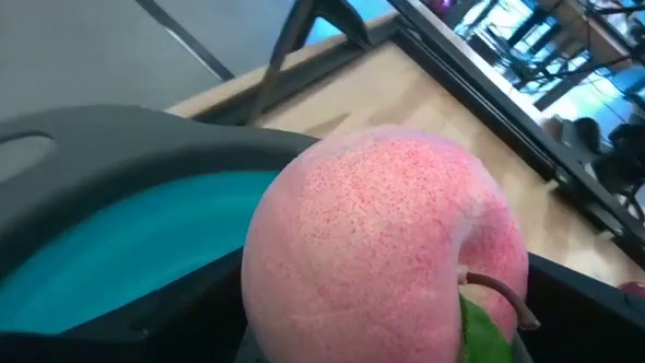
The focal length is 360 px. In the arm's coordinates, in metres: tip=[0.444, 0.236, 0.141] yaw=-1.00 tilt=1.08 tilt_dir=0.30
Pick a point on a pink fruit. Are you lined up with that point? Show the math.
Pink fruit: pixel (376, 262)
Going straight down, the gripper lands at: (385, 262)
Gap right in the image: about -0.021 m
Gap up in the image: about -0.020 m
Image right, in the arm's axes = (cos(yaw), sin(yaw)) = (cos(-1.00), sin(-1.00)) = (0.540, -0.841)
Image up, in the arm's axes = (-sin(yaw), cos(yaw)) = (0.841, 0.540)
Move = gap right * image right + gap up * image up = -0.021 * (0.540, -0.841) + (-0.020) * (0.841, 0.540) = (-0.028, 0.007) m
Goal = tip + move = (0.444, 0.236) + (-0.028, 0.007) = (0.416, 0.243) m
Length of the move = sqrt((-0.028)^2 + 0.007^2) = 0.029 m
Lined up (within 0.02 m)? 0.029 >= 0.02, so no
